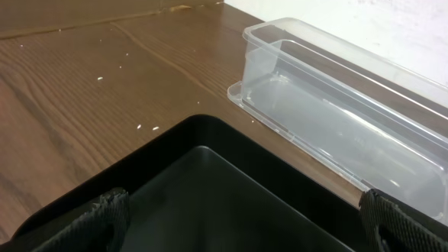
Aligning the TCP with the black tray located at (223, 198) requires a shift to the left.
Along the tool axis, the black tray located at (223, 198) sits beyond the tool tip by 0.11 m.
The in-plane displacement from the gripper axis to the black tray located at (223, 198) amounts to 0.02 m left and 0.11 m down.
